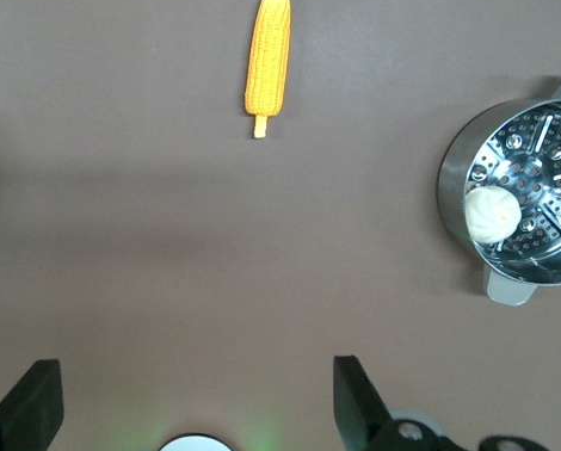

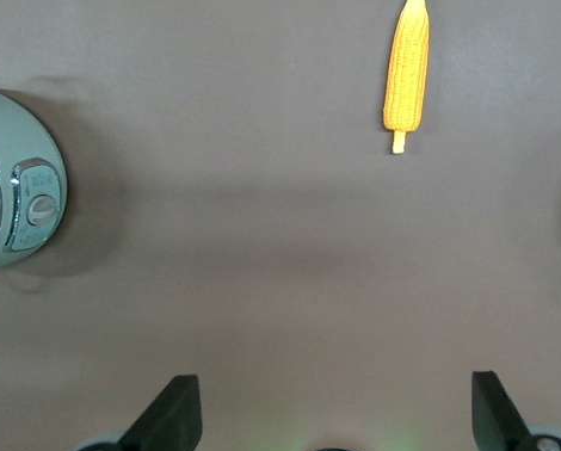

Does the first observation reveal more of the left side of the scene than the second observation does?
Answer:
No.
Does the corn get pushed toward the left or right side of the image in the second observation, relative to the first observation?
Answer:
Right.
